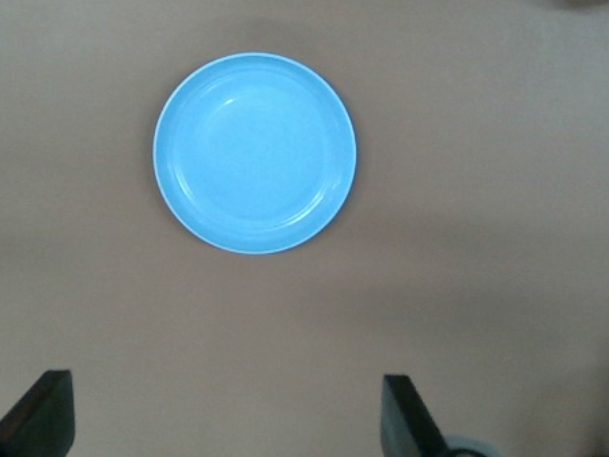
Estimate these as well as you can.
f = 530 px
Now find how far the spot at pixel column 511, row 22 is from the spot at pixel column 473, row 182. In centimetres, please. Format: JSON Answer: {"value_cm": 16.0}
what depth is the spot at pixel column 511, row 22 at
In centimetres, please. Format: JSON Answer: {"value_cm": 51.1}
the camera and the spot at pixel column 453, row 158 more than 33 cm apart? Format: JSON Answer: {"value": true}
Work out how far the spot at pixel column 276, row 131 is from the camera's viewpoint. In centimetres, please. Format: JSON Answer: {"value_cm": 52.2}
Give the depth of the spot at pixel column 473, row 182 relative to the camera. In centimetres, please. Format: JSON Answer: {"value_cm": 55.1}
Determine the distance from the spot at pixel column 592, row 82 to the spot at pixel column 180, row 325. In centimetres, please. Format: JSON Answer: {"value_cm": 49.2}
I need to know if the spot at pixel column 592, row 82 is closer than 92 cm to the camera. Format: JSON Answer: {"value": true}
